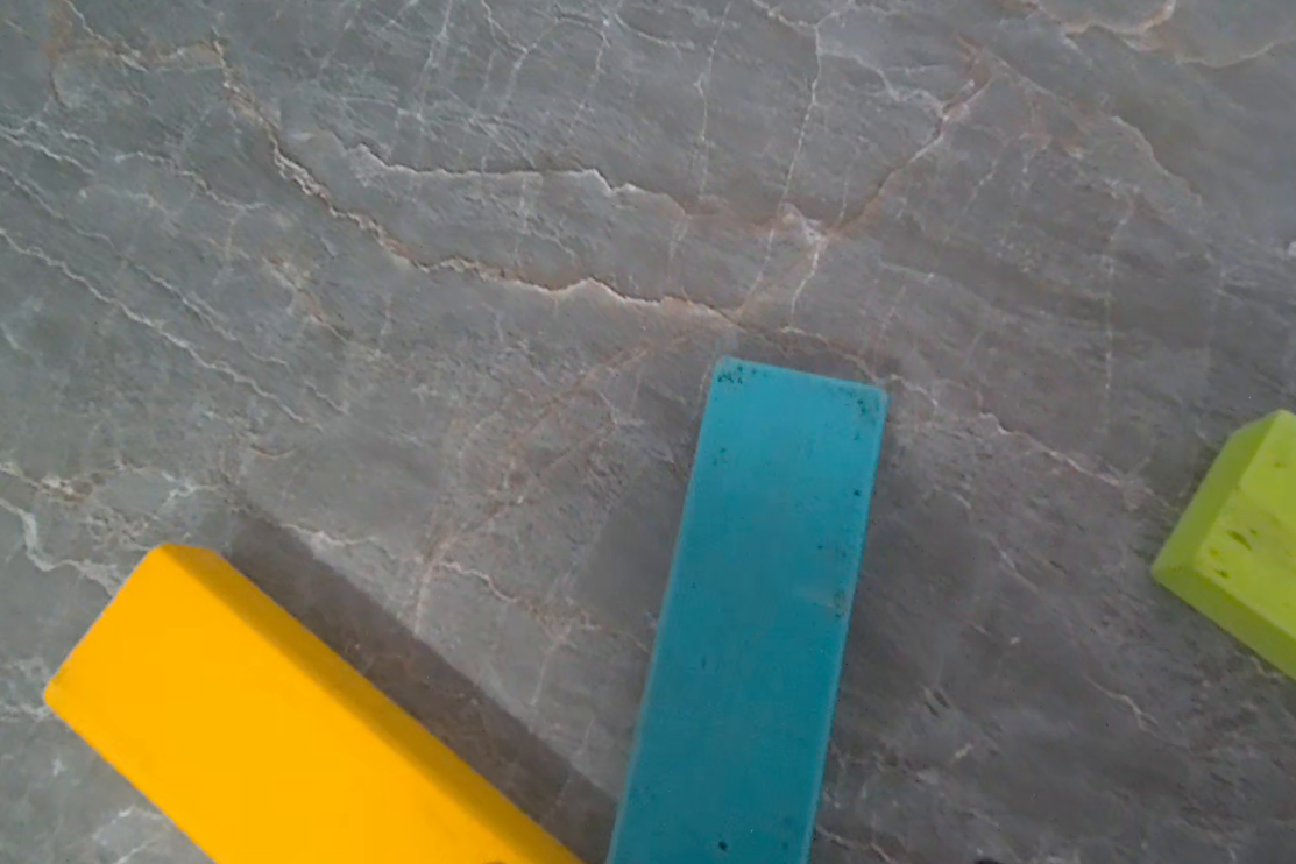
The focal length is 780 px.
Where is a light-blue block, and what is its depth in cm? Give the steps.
Position in the image: (741, 692)
Endpoints: (651, 664), (834, 700)
Span in the image = sqrt((834 - 651)^2 + (700 - 664)^2) = 187 px
Real span: about 2.9 cm
Depth = focal length * real span / span in the image = 780 * 2.9 / 187 = 12.1 cm
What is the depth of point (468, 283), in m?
0.153
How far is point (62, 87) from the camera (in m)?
0.168
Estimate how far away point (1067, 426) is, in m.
0.140
